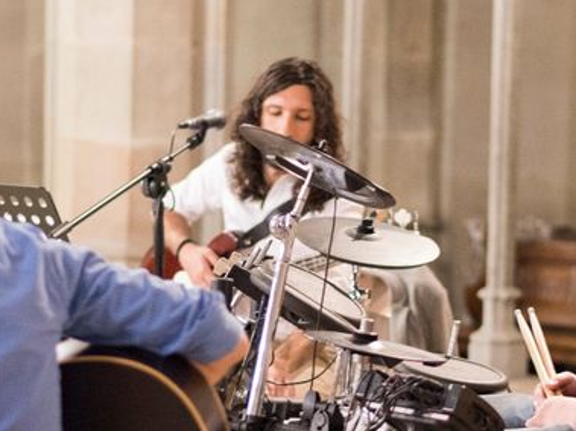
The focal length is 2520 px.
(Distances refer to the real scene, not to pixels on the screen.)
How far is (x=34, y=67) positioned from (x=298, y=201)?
768 cm

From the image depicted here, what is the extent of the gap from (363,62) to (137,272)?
7889 millimetres

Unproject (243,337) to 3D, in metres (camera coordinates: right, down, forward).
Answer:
(-0.06, 0.16, 3.31)

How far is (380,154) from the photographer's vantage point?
1219cm

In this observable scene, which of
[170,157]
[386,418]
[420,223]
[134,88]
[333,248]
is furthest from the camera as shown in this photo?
[420,223]

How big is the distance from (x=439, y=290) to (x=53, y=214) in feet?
6.18

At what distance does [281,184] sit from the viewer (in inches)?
261

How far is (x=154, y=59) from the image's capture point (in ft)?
32.0

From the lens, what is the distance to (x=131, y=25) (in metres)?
9.64

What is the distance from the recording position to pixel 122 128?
973cm

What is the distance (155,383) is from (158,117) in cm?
674

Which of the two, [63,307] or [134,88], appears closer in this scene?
[63,307]

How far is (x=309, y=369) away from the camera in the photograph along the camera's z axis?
643cm

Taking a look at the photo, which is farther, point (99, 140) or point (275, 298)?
point (99, 140)

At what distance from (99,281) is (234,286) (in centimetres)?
176

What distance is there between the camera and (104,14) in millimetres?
9740

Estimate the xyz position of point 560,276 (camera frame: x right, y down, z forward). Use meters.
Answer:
(1.23, 0.28, 11.38)

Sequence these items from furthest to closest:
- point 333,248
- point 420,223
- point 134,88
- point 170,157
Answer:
1. point 420,223
2. point 134,88
3. point 170,157
4. point 333,248

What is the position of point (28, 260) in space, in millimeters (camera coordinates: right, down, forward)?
(-307, 53, 2982)

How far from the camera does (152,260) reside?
706 cm

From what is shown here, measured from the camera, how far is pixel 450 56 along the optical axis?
12483 millimetres

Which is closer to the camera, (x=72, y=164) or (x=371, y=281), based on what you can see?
(x=371, y=281)

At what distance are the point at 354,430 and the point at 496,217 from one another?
20.6 ft
